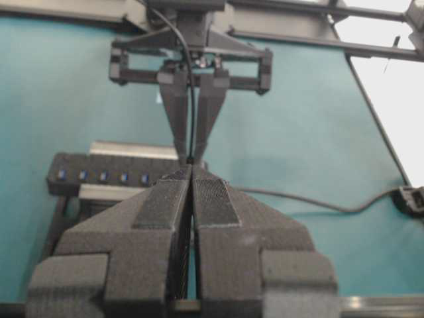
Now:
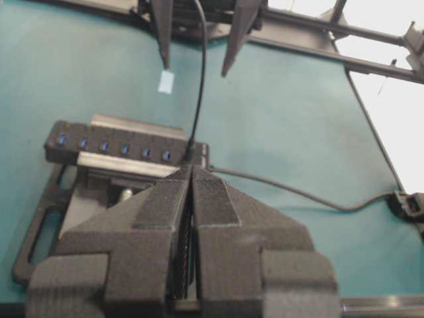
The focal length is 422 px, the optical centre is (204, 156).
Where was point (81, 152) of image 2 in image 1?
[82, 185]
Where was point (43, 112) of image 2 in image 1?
[45, 139]
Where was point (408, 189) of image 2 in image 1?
[413, 182]
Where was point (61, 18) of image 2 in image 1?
[55, 34]
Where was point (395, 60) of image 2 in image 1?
[398, 37]
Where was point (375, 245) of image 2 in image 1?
[380, 246]
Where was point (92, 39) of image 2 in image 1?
[87, 53]
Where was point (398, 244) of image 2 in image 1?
[404, 242]
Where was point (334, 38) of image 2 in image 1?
[333, 22]
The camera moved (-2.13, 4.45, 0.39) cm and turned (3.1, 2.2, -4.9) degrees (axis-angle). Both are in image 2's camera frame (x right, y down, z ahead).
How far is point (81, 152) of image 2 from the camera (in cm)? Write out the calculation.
In image 1: (82, 185)
Lens distortion: small
With the camera's turn undone = (82, 185) rotated by (-3.1, -2.2, 4.9) degrees = (61, 197)
Shift in y = 197 - 152 = 45 px
Pixels from centre = 197 - 156 = 41 px
Depth = (focal length * move down - pixels from centre * move ahead) / shift = (422 * 4.45 - 41 * 0.39) / 45 = (1877.9 - 15.99) / 45 = 1861.91 / 45 = 41.4 cm
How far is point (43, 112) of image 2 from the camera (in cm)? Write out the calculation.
In image 1: (45, 139)
Lens distortion: small
With the camera's turn undone = (45, 139) rotated by (-3.1, -2.2, 4.9) degrees = (28, 147)
Shift in y = 147 - 112 = 35 px
Pixels from centre = 147 - 156 = -9 px
Depth = (focal length * move down - pixels from centre * move ahead) / shift = (422 * 4.45 - (-9) * 0.39) / 35 = (1877.9 - (-3.51)) / 35 = 1881.41 / 35 = 53.8 cm
